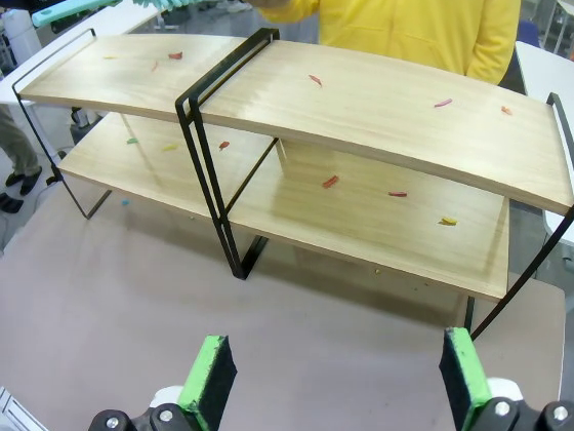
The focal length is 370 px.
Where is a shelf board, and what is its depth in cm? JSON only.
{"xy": [352, 221], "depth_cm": 51.1}
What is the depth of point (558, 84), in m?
1.12
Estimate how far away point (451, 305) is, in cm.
61.4
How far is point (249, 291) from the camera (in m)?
0.62
